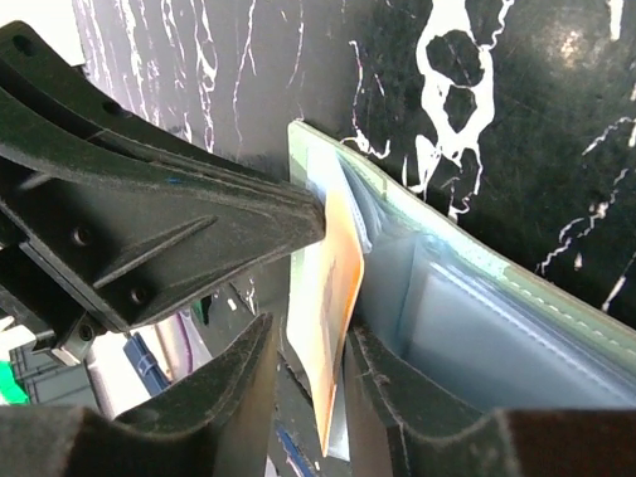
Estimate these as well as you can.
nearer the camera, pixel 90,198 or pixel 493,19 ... pixel 493,19
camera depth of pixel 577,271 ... 0.098 metres
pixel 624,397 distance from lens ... 0.092 metres
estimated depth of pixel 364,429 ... 0.087 metres
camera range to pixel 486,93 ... 0.105 metres
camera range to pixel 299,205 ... 0.162 metres
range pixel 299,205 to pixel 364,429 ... 0.089 metres
